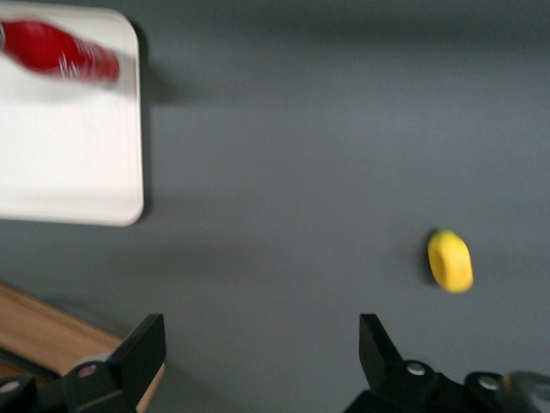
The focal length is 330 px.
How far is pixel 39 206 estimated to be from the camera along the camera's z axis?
45.4 centimetres

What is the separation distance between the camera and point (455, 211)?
0.47 meters

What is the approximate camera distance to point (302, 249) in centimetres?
47.7

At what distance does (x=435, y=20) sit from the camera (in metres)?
0.41

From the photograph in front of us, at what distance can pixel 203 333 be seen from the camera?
0.51 meters

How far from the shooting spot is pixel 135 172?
17.49 inches

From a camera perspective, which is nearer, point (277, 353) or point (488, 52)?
point (488, 52)

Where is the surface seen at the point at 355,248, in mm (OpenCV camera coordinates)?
(110, 60, 479)

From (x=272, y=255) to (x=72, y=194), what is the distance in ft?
0.95

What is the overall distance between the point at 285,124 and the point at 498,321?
1.464 ft

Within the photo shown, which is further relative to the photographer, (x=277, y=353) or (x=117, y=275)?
(x=277, y=353)

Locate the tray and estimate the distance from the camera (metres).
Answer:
[69, 172], 0.443 metres

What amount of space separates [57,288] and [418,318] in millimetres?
548

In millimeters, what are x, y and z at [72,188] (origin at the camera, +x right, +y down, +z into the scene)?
(-282, -25, 449)

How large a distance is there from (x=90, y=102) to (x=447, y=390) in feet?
1.57

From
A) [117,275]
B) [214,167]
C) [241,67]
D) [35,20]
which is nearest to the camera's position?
[35,20]

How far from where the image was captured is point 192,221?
0.47m

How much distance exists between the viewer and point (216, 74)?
16.51 inches
